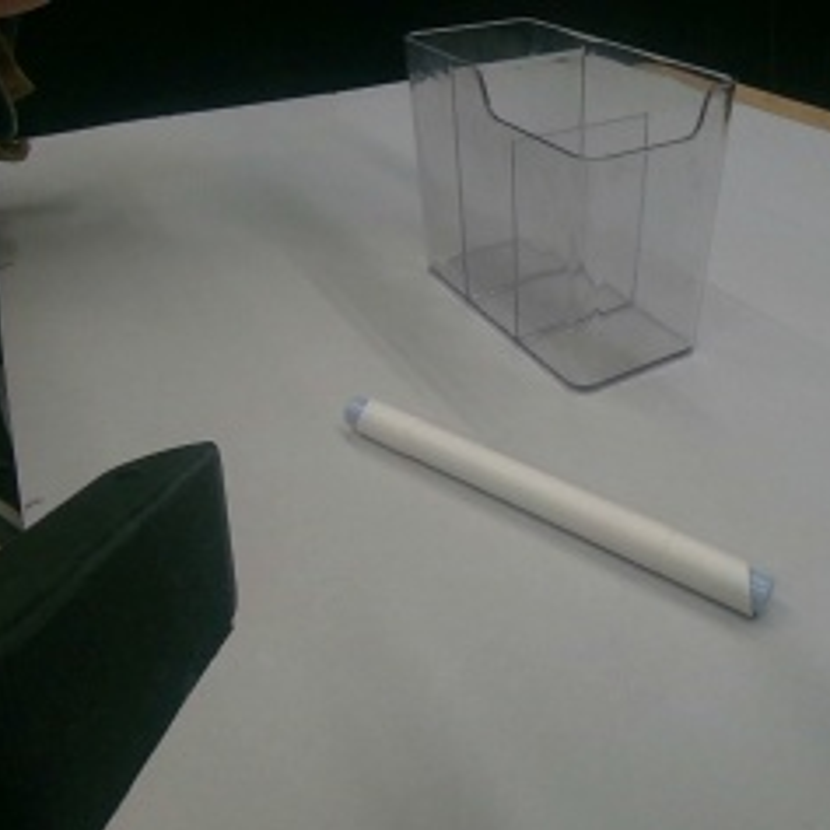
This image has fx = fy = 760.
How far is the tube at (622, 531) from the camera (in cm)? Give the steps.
Actual size ≈ 14.5 cm
Edge pixels: (349, 402), (770, 601)
Size in pixels = √((770 − 349)² + (601 − 402)²) = 466 px
Distance = focal length × actual size ÷ size in pixels = 760 × 14.5 ÷ 466 = 23.6 cm
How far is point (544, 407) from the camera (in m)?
0.275
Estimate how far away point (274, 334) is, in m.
0.316
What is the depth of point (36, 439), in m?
0.261
